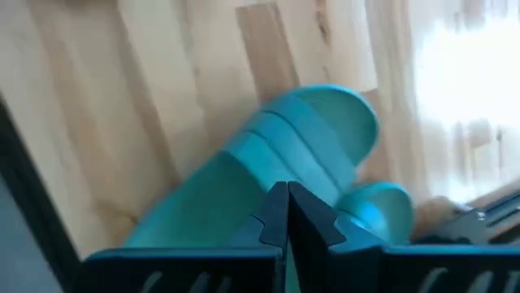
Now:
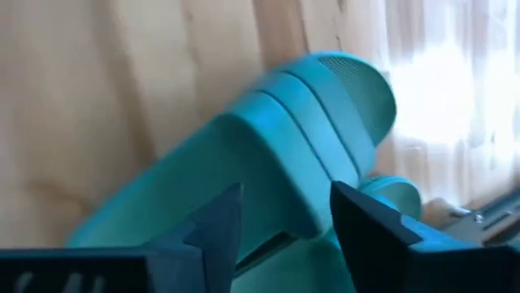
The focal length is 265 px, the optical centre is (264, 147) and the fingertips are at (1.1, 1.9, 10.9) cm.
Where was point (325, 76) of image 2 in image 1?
[304, 111]
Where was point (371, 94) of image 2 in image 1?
[352, 118]
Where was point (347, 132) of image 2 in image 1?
[325, 156]
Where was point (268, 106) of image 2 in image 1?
[254, 143]
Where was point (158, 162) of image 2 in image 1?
[180, 186]
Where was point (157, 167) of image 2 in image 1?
[179, 188]
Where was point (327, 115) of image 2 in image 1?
[306, 145]
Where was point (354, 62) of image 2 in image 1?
[334, 92]
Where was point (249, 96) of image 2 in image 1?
[240, 135]
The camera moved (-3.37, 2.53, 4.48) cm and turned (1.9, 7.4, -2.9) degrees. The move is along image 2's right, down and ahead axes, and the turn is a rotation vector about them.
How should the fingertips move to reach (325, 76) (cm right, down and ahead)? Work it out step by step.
In image 1: (304, 111)
Lens distortion: small
Without the rotation = (304, 111) rotated by (-1.9, -7.4, 2.9) degrees = (271, 121)
Disparity in x = 271 − 325 = -54 px
Pixels from centre = 271 − 264 = 7 px
Depth = (focal length × move right − pixels from centre × move ahead) ÷ disparity = (265 × (-3.37) − 7 × 4.48) ÷ (-54) = (-893.05 − 31.36) ÷ (-54) = -924.41 ÷ (-54) = 17.1 cm
Right of the camera = (x − centre x) × depth ÷ focal length = (325 − 264) × 17.1 ÷ 265 = 3.9 cm
Down from the camera = (y − centre y) × depth ÷ focal length = (76 − 147) × 17.1 ÷ 265 = -4.6 cm
Offset = (right, down, depth) − fingertips = (3.9, -4.6, 17.1) − (1.1, 1.9, 10.9) = (2.8, -6.5, 6.2) cm
Between the fingers? no
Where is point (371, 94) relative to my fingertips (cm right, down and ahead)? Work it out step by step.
In image 1: (352, 118)
Lens distortion: small
Without the rotation = (352, 118) rotated by (-1.9, -7.4, 2.9) degrees = (316, 131)
Disparity in x = 316 − 371 = -55 px
Pixels from centre = 316 − 264 = 52 px
Depth = (focal length × move right − pixels from centre × move ahead) ÷ disparity = (265 × (-3.37) − 52 × 4.48) ÷ (-55) = (-893.05 − 232.96) ÷ (-55) = -1126.01 ÷ (-55) = 20.5 cm
Right of the camera ≈ 8.4 cm
Down from the camera ≈ -4.2 cm
Offset = (right, down, depth) − fingertips = (8.4, -4.2, 20.5) − (1.1, 1.9, 10.9) = (7.3, -6.1, 9.6) cm
Between the fingers? no
